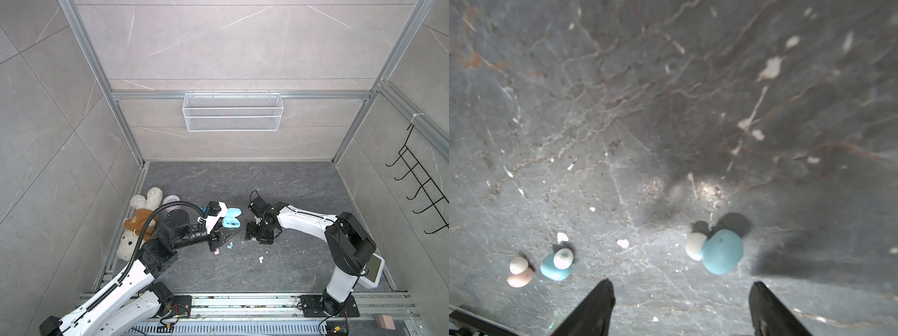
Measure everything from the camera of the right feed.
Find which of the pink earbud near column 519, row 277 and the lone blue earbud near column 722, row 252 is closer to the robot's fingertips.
The lone blue earbud.
